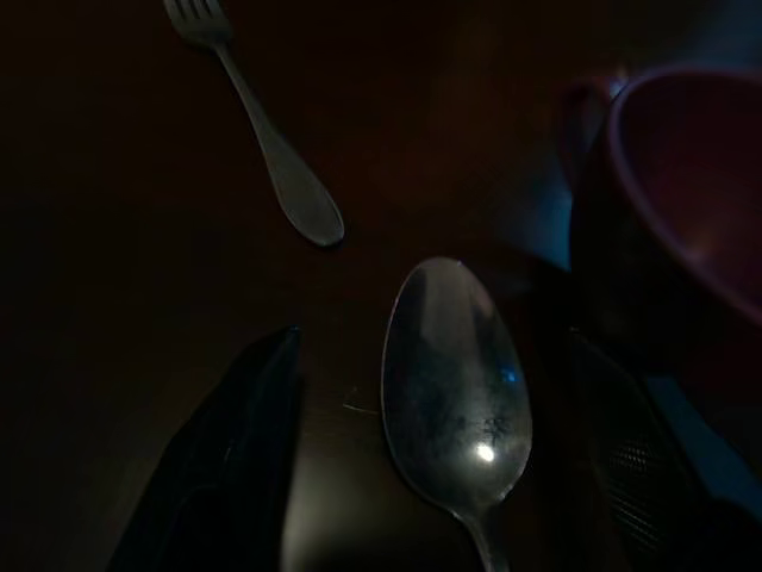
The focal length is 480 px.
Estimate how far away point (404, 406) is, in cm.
13.9
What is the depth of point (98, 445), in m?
0.114
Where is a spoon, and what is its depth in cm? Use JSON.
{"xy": [453, 383], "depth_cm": 14.1}
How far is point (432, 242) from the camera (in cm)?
15.9
